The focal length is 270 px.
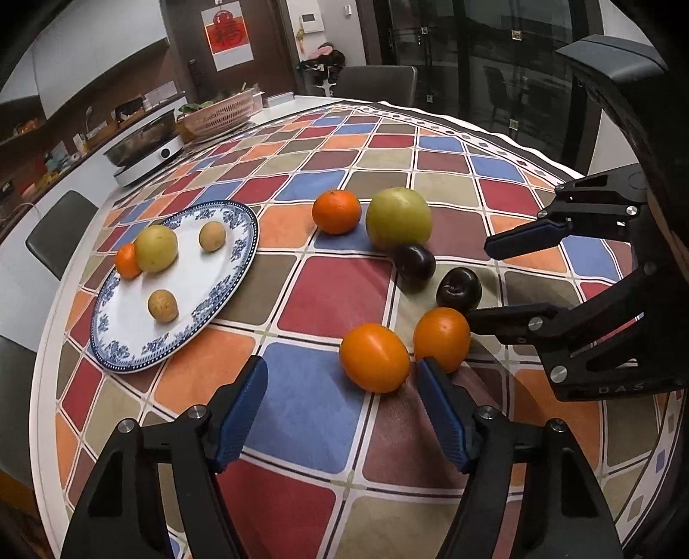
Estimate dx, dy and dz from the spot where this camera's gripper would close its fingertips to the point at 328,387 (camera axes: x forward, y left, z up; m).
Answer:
(0.008, 0.007, -0.017)

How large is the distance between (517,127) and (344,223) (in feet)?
4.38

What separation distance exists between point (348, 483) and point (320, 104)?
866 millimetres

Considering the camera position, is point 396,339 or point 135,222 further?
point 135,222

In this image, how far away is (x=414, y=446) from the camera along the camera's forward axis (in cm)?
11.1

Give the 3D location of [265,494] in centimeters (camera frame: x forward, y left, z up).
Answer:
(10.2, 3.9, -10.3)

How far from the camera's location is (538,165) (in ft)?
0.91

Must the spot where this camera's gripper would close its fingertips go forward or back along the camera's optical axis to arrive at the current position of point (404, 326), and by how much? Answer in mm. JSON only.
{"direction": "forward", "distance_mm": 24}

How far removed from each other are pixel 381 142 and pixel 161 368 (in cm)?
39.5

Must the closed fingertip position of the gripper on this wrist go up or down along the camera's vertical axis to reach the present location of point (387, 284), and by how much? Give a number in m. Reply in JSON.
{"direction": "up", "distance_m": 0.041}

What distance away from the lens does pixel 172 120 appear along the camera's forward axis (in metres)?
0.54

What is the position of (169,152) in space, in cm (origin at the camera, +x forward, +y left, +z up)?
(54.1, 47.6, 38.9)

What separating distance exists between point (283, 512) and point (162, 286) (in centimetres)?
22.0

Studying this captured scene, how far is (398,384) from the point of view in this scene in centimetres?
12.0

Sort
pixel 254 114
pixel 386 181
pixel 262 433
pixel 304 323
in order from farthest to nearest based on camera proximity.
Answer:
pixel 254 114 > pixel 386 181 > pixel 304 323 > pixel 262 433

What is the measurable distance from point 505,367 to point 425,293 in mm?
70

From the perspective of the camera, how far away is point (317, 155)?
13.58 inches

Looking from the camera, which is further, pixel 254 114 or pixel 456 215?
pixel 254 114

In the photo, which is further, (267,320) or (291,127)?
(291,127)

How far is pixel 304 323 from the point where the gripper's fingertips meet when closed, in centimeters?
4.6

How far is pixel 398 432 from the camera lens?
0.12 metres

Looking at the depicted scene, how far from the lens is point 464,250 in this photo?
0.611ft

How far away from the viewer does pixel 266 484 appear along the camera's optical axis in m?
0.11

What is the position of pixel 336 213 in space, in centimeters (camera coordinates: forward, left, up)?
(19.9, 0.4, 6.1)

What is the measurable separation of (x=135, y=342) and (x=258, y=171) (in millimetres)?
286

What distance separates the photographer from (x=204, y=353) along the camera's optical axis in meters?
0.16

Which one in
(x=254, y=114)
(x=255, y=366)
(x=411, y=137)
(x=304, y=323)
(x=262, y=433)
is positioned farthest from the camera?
(x=254, y=114)
